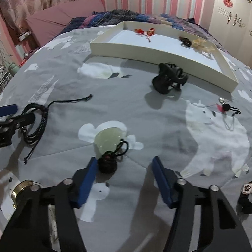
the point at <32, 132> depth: 5.7 inches
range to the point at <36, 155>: 5.1 inches
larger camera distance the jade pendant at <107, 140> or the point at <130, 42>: The point at <130, 42>
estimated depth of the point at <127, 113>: 6.2 inches
